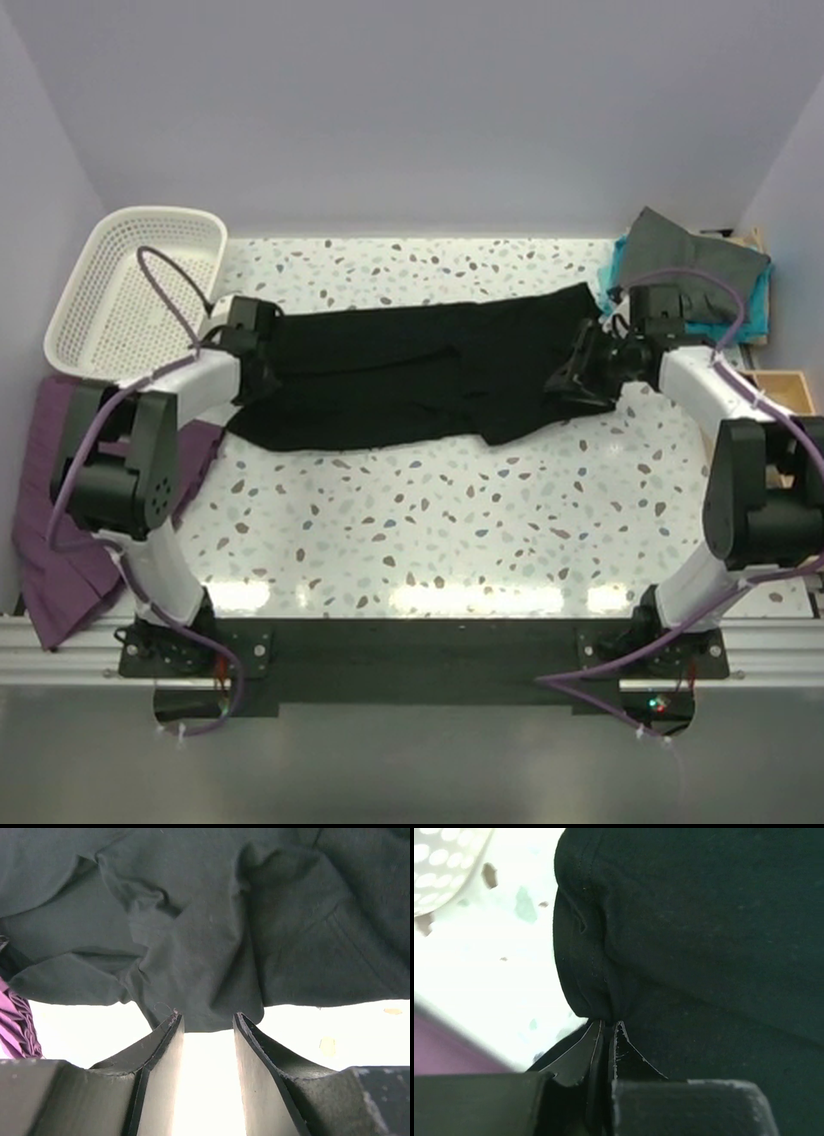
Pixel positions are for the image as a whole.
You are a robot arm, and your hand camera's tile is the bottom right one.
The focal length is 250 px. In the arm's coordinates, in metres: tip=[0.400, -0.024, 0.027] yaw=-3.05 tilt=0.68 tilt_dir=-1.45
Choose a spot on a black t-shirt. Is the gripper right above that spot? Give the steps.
Black t-shirt: pixel (702, 924)
Going straight down, the gripper lands at: (610, 1019)
Error right in the image ≈ 0.054 m
Error up in the image ≈ 0.058 m
Image right, in the arm's axes = (cos(yaw), sin(yaw)) = (cos(-3.05), sin(-3.05)) = (-0.996, -0.091)
Image up, in the arm's axes = (-sin(yaw), cos(yaw)) = (0.091, -0.996)
Move = error right × image right + error up × image up = 0.054 × (-0.996, -0.091) + 0.058 × (0.091, -0.996) = (-0.049, -0.063) m
Goal = tip + move = (0.400, -0.024) + (-0.049, -0.063) = (0.351, -0.087) m
Length of the move = √((-0.049)² + (-0.063)²) = 0.080 m
Lined up (within 0.02 m)? 0.080 ≥ 0.02, so no
